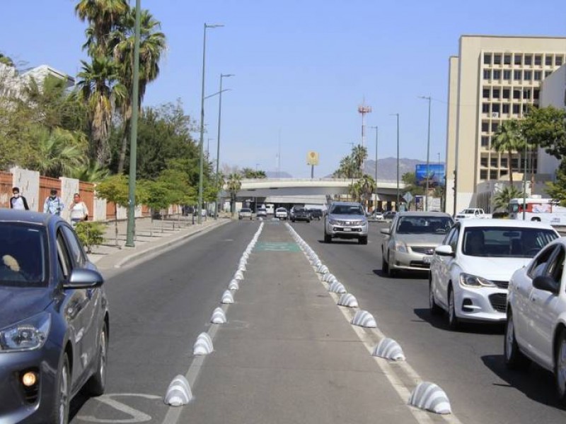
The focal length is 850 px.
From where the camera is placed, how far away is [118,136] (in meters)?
67.4

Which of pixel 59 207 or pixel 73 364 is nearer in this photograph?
pixel 73 364

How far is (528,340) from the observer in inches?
347

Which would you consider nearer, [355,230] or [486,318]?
[486,318]

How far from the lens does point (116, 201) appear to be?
1278 inches

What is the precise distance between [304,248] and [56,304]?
28242mm

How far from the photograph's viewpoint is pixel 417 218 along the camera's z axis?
23.5 meters

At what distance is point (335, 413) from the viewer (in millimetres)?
7391

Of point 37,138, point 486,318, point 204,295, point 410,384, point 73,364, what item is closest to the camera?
point 73,364

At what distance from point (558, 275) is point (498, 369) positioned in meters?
1.86

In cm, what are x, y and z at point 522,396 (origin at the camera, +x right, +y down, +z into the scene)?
(234, 180, 834)

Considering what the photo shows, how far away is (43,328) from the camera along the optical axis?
551 centimetres

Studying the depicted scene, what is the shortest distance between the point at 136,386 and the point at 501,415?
3.48 m

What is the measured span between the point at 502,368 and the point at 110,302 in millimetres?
8229

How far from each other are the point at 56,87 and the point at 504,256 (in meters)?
36.8

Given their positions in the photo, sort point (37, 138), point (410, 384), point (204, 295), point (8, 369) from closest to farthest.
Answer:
point (8, 369)
point (410, 384)
point (204, 295)
point (37, 138)

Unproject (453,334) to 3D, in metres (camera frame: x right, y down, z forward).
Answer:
(2.47, 1.78, 12.41)

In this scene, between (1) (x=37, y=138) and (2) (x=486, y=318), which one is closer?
(2) (x=486, y=318)

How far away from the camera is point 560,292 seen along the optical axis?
7.94 metres

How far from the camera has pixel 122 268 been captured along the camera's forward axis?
23.5 meters

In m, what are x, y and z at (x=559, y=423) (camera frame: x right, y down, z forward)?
(2.33, 1.79, 7.21)

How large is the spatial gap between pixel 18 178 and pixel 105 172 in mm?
18108

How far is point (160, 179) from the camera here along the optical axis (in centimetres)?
5044
